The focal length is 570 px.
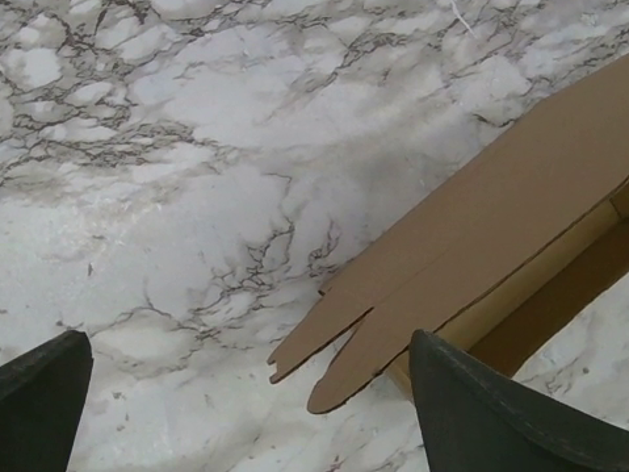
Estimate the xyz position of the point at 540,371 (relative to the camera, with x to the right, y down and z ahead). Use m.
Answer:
(0.141, 0.085, 0.362)

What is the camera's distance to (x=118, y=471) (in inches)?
12.73

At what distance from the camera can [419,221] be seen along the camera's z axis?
1.000ft

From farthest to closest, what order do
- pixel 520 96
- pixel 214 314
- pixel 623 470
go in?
pixel 520 96, pixel 214 314, pixel 623 470

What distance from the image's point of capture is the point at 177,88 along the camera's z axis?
0.33 m

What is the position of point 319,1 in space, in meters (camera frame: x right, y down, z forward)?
(0.002, -0.135, 0.338)

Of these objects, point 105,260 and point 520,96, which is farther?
point 520,96

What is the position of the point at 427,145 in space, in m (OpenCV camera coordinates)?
(0.067, -0.054, 0.349)

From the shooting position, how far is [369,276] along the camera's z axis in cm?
29.0

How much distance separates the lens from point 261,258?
0.34m

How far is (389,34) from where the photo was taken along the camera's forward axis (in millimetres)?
344

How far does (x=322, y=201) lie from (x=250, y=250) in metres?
0.05

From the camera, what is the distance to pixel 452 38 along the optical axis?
350mm

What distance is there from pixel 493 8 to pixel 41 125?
0.895 ft

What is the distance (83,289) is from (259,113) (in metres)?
0.14

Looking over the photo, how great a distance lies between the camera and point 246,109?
33.2 centimetres

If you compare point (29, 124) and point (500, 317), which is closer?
point (29, 124)

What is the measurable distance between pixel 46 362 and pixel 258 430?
240 millimetres

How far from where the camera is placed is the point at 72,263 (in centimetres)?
31.8

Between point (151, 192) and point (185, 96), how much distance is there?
0.191 ft

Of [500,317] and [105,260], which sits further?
[500,317]

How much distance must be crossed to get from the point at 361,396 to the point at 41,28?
282mm

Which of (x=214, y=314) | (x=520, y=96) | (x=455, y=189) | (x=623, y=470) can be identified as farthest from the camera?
(x=520, y=96)
